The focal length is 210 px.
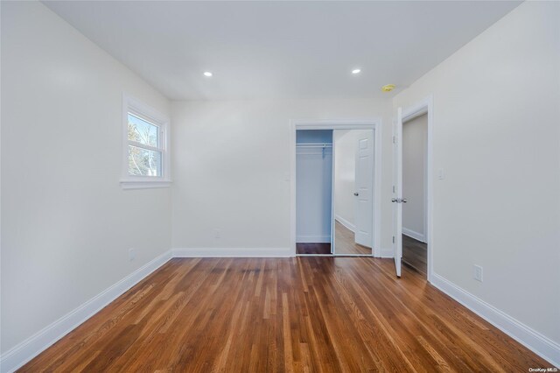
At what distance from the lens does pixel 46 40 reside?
1544 mm

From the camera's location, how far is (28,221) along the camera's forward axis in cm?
141

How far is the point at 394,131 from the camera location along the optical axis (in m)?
2.97

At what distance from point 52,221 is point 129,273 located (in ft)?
3.55

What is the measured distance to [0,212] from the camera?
4.15 ft

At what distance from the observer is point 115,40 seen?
1.92m

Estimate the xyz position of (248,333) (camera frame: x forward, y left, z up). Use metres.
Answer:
(1.63, 0.24, -1.12)

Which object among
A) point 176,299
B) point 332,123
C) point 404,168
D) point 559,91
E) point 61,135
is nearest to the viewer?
point 559,91

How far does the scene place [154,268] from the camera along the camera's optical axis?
2.84 metres

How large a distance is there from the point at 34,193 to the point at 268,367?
1930 millimetres

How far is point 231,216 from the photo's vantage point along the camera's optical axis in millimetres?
3326

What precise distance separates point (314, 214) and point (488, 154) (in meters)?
2.79

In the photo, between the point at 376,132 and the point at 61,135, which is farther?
the point at 376,132

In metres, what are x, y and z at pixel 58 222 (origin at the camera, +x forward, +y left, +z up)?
(1.61, 1.68, -0.27)

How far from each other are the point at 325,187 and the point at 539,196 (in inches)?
115

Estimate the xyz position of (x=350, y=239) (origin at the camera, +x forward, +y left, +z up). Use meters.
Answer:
(4.20, -1.38, -1.04)

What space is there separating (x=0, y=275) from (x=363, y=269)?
3.24m

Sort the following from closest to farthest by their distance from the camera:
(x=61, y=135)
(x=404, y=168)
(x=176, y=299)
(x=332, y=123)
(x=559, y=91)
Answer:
1. (x=559, y=91)
2. (x=61, y=135)
3. (x=176, y=299)
4. (x=332, y=123)
5. (x=404, y=168)

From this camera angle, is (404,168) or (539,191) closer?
(539,191)

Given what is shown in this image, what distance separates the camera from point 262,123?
3.29m

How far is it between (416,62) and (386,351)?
269cm

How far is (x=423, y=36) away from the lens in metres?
1.87

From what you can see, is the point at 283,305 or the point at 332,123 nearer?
the point at 283,305
